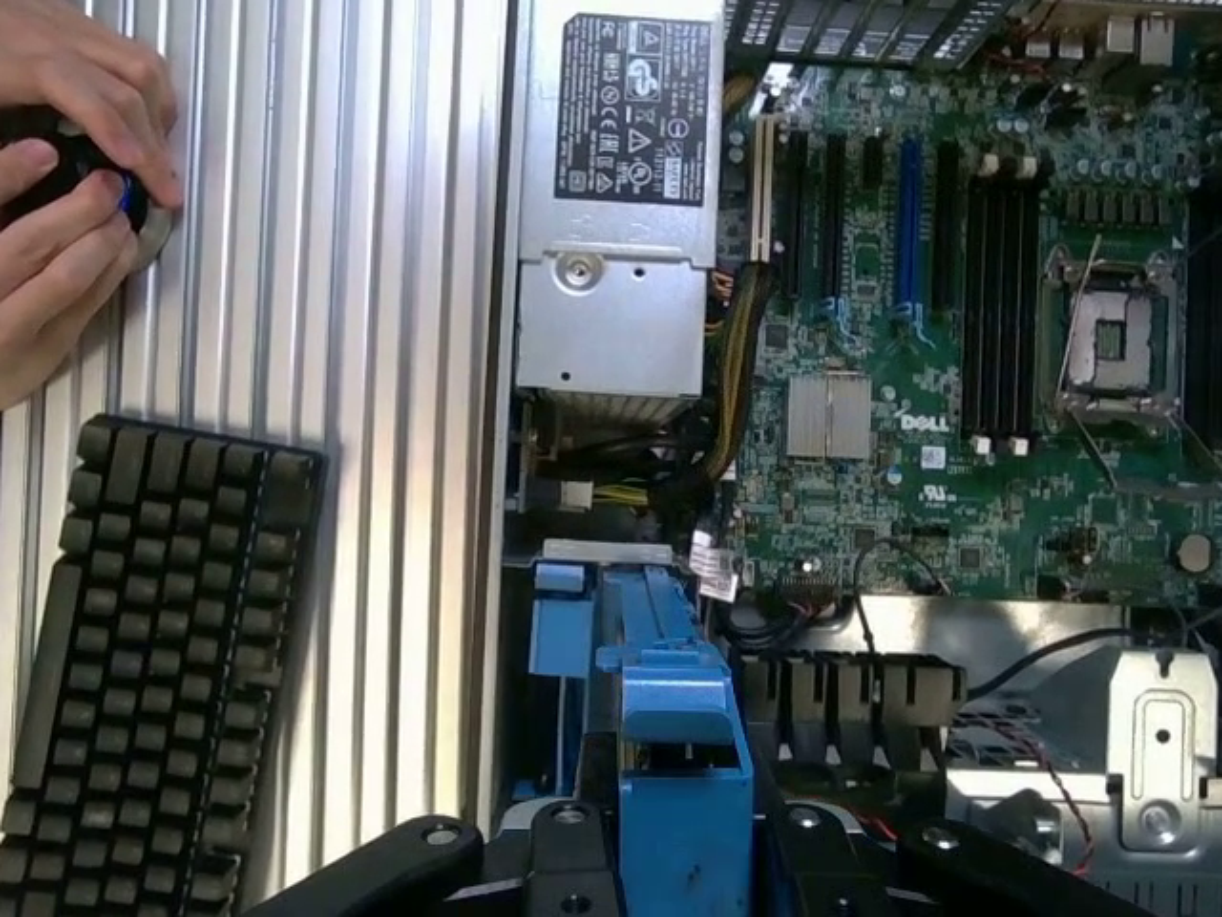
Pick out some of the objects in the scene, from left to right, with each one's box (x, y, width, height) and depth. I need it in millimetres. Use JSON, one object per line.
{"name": "black keyboard", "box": [0, 416, 323, 501], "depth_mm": 372}
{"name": "green motherboard", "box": [720, 69, 502, 535], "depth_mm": 397}

